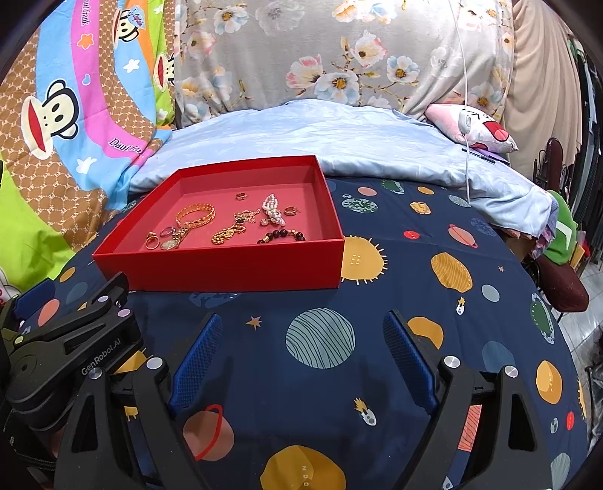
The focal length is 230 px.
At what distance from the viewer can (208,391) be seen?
127mm

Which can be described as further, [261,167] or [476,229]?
[261,167]

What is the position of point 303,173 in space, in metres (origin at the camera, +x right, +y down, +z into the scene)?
(0.001, -0.131, 0.365)

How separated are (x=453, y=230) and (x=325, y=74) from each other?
1.00 m

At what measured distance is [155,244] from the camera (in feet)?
0.83

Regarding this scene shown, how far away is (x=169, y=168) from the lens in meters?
0.40

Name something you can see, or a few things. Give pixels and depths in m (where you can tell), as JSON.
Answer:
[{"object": "shallow red tray", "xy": [225, 270], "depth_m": 0.174}, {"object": "white cable", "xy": [465, 112]}]

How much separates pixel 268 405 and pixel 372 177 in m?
0.39

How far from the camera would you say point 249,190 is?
1.181 ft

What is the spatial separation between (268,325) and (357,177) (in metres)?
0.32

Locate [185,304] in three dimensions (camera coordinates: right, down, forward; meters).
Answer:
(-0.101, 0.044, 0.180)

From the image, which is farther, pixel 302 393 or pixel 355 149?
pixel 355 149

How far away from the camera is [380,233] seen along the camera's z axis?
0.851 ft

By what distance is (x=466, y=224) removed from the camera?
0.943 ft

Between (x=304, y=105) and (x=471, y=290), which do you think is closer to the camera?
(x=471, y=290)

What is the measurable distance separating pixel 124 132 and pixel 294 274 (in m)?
0.67

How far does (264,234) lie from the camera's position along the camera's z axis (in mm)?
262

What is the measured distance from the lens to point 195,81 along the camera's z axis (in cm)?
82.9
